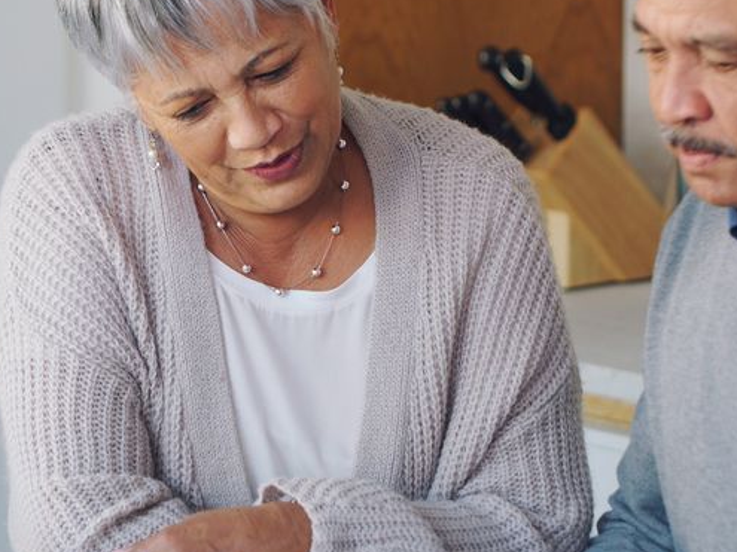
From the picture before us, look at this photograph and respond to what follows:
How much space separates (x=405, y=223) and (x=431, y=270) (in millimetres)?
53

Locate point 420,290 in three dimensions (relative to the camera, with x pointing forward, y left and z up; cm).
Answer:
(190, -5, -1)

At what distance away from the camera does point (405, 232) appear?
6.29 feet

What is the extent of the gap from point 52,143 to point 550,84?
1.80 m

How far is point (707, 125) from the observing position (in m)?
1.50

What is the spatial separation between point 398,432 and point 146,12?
1.45 feet

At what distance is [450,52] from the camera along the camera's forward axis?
3467 millimetres

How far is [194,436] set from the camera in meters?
1.86

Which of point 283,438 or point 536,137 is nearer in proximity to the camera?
point 283,438

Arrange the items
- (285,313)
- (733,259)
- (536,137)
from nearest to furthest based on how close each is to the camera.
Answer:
(733,259)
(285,313)
(536,137)

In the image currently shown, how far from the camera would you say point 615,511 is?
184cm

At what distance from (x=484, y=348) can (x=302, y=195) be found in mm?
219

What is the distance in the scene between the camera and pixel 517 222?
195 centimetres

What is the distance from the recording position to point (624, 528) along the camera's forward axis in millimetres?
1803

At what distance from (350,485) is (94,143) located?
448 millimetres

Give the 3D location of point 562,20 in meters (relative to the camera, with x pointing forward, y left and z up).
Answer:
(3.63, -0.34, 0.45)

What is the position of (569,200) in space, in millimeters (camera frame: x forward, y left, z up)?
(3360, -327, 124)

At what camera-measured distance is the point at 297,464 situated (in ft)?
6.36

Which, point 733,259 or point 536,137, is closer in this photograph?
point 733,259

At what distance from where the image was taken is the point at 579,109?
3.59 metres

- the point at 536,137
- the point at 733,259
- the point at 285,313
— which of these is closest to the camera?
the point at 733,259

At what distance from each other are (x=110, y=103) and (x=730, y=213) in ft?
6.67
